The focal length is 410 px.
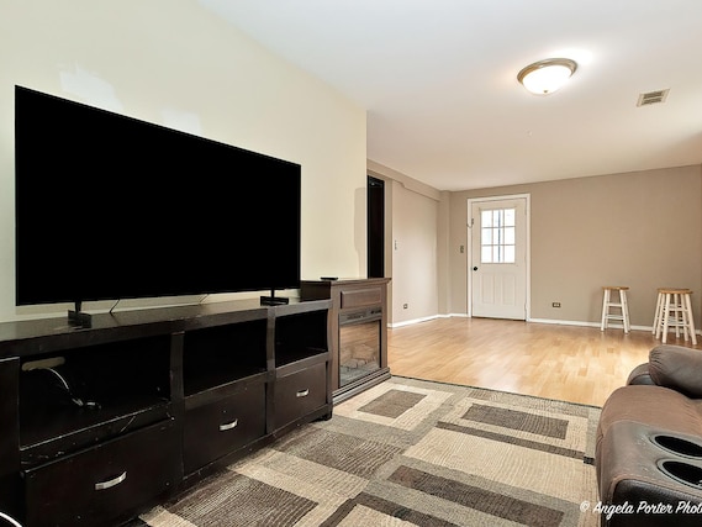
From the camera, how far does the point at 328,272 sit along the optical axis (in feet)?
10.4

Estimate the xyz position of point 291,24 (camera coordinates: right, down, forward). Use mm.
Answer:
(-342, -1398, 2391)

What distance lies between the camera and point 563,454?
6.35 feet

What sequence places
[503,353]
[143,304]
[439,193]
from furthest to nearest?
[439,193], [503,353], [143,304]

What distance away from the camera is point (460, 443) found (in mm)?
2079

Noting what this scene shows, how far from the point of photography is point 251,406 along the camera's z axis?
193 cm

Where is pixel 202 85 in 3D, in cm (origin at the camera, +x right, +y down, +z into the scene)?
(-80, -97, 225)

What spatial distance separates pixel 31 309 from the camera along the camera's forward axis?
162cm

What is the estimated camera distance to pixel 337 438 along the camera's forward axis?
2.17 m

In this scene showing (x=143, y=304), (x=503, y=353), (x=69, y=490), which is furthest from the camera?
(x=503, y=353)

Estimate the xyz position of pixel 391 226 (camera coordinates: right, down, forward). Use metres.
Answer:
(0.61, -0.55, 6.00)

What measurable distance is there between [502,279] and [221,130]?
5.84 meters

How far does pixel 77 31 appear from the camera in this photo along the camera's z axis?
68.8 inches

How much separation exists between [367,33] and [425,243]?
4.79 metres

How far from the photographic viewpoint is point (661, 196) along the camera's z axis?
5701 mm

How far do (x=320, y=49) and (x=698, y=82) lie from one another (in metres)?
2.87

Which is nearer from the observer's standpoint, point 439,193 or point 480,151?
point 480,151

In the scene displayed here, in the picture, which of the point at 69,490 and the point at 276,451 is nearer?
the point at 69,490

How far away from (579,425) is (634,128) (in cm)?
333

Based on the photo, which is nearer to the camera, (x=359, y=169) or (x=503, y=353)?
(x=359, y=169)

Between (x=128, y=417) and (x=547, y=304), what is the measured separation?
6539mm

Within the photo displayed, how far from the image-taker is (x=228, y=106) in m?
2.40

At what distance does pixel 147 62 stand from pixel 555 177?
19.8 feet
